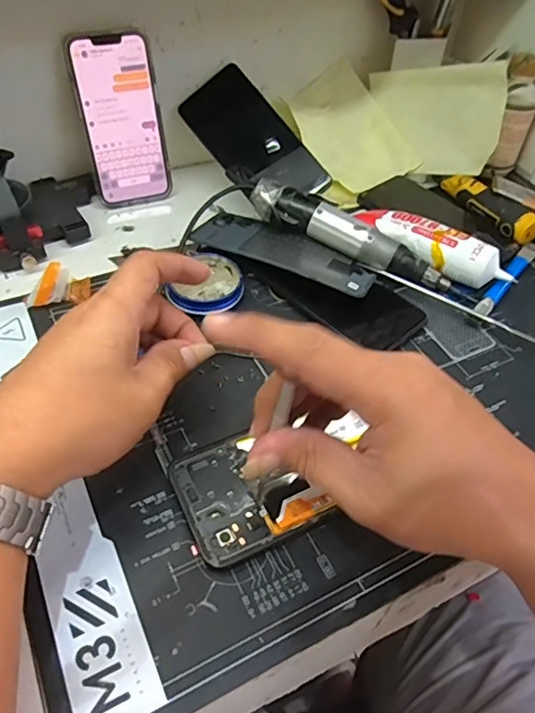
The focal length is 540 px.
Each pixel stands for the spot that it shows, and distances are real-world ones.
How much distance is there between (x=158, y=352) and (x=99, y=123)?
29.2 cm

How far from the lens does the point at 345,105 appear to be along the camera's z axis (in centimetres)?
62.1

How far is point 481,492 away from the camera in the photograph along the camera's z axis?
0.770 ft

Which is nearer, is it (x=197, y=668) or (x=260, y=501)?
(x=197, y=668)

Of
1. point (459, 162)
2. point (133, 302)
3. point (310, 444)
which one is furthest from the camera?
point (459, 162)

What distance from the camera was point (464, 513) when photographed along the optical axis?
0.778 ft

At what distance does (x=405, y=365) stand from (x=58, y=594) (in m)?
0.226

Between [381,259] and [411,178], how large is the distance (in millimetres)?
181

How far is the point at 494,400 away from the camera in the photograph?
0.411m

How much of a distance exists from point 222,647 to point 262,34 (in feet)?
1.762

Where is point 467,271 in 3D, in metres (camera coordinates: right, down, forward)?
(0.174, -0.074, 0.472)

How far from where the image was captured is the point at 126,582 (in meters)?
0.308

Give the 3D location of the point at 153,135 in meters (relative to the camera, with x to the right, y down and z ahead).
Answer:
(-0.111, -0.214, 0.526)

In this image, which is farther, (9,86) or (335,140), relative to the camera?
(335,140)

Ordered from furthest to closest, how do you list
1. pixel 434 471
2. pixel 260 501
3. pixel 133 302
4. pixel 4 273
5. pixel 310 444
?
pixel 4 273
pixel 260 501
pixel 133 302
pixel 310 444
pixel 434 471

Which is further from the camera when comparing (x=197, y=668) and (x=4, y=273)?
(x=4, y=273)

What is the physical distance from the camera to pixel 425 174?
599 mm

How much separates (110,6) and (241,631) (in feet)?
1.632

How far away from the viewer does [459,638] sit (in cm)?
54.7

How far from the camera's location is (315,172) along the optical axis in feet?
1.739

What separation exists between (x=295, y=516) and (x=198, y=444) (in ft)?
0.274

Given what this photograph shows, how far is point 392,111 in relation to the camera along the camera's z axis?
600 millimetres

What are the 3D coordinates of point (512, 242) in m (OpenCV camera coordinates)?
(0.242, -0.113, 0.537)
